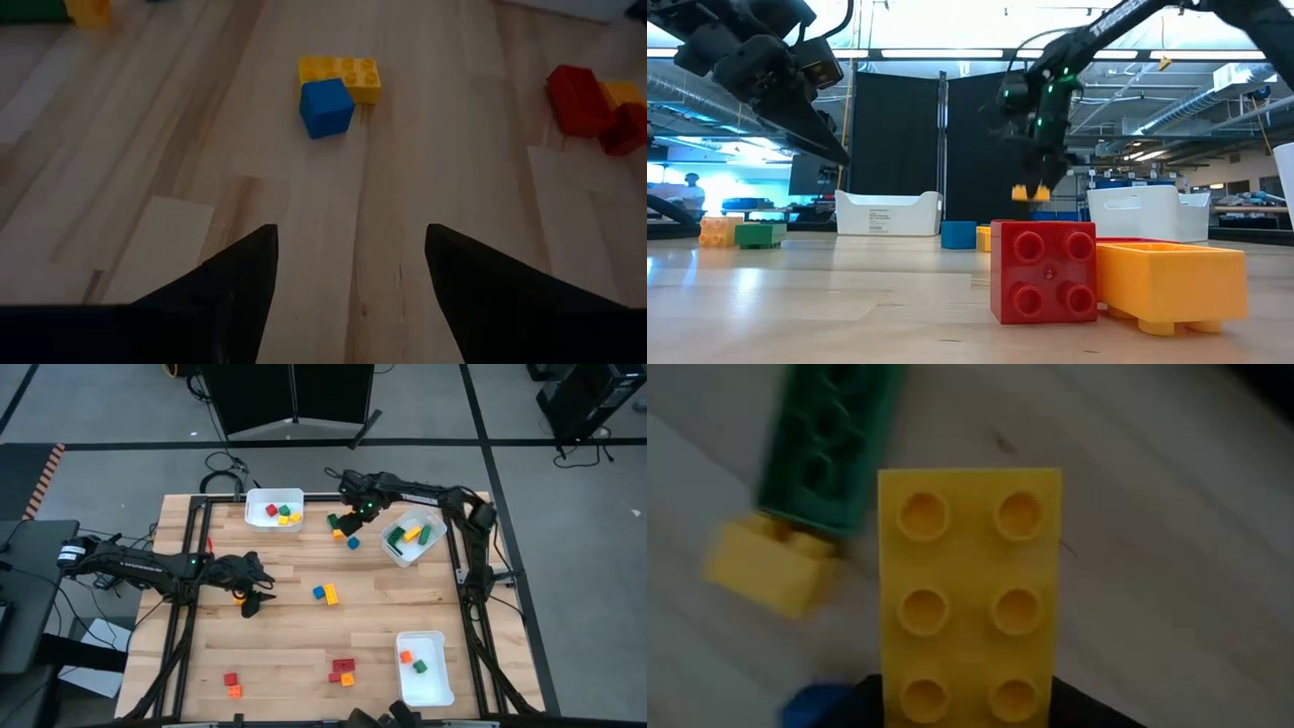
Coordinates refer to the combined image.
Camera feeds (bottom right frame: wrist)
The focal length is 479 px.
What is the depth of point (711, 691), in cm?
18.0
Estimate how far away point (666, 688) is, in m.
0.180
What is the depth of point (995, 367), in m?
0.159
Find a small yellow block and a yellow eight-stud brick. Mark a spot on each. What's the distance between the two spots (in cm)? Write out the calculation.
Small yellow block: pixel (768, 566), depth ≈ 14.0 cm
Yellow eight-stud brick: pixel (966, 566), depth ≈ 8.4 cm
Difference across the image ≈ 5.2 cm
Depth difference = 14.0 - 8.4 = 5.6 cm
Straight-line distance = √(difference across the image² + depth difference²) = √(5.2² + 5.6²) = 7.6 cm
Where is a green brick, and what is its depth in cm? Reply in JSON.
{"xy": [827, 447], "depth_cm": 14.4}
